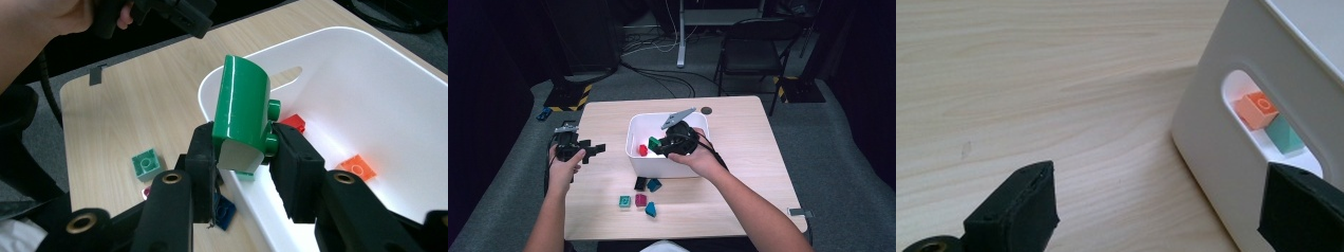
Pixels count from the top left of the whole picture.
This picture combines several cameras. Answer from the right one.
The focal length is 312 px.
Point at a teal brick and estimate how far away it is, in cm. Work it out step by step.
Pixel: (1285, 136)
Edges: (1273, 122), (1295, 152)
Size in the image = √((1295 - 1273)² + (152 - 122)²) = 37 px
Real size ≈ 3.7 cm
Distance from the camera = focal length × real size / size in the image = 312 × 3.7 / 37 = 31.2 cm
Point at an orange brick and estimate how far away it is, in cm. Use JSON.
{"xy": [1258, 109], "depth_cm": 30.3}
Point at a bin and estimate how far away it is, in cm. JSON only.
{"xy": [1217, 160], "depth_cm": 22.6}
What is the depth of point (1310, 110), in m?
0.151
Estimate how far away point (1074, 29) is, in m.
0.341
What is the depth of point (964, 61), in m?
0.280
